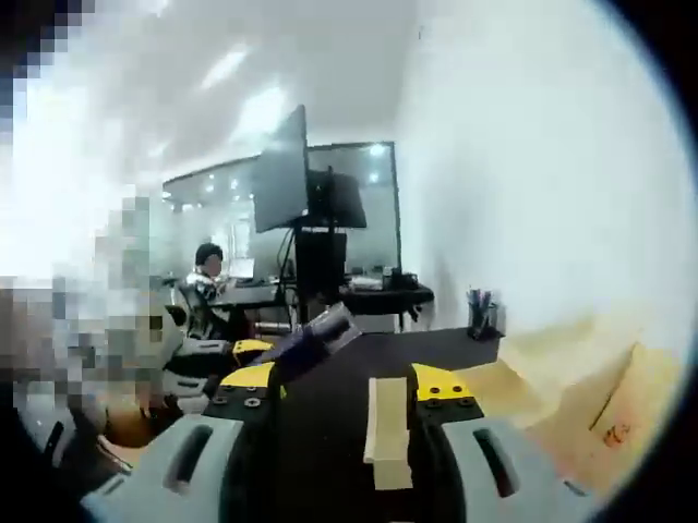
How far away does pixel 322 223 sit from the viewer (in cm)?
116.4

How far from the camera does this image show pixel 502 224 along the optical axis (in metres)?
0.565

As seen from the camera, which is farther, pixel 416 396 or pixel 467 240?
pixel 467 240

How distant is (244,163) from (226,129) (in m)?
0.772

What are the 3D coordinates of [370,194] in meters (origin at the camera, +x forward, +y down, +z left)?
(2.569, -0.767, -0.277)

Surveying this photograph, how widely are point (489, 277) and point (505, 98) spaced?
1.854 feet

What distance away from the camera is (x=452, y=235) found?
1.011 meters

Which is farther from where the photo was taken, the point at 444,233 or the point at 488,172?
the point at 444,233

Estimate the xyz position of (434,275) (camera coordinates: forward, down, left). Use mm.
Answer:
(1316, 82, -529)

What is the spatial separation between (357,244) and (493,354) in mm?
2217

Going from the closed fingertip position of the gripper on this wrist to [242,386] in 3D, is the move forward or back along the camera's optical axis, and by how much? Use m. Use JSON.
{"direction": "back", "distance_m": 0.057}

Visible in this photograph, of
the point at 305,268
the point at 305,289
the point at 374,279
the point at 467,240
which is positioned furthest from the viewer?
the point at 374,279

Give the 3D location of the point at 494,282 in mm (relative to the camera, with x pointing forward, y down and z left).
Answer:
(628, 68, -473)

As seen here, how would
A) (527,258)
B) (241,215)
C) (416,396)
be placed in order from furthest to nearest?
(241,215)
(527,258)
(416,396)

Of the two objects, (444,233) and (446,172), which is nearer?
(446,172)

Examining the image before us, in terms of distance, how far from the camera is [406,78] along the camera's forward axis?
1.398 m

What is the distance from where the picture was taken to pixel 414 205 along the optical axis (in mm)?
1752

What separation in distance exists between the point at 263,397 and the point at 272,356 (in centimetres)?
11.5

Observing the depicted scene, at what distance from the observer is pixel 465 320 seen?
2.805 feet

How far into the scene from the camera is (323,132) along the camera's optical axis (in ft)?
7.632

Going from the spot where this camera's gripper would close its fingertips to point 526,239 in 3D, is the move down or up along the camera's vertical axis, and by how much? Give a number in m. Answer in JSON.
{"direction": "up", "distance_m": 0.111}

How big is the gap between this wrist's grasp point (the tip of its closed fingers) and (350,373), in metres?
0.380

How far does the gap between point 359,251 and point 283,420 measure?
2356mm

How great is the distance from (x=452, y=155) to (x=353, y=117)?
62.88 inches

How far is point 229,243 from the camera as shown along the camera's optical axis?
112.68 inches

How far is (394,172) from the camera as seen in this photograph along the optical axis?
250.6 centimetres

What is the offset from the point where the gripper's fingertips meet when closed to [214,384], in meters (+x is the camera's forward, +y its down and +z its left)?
(0.022, 0.046, 0.120)
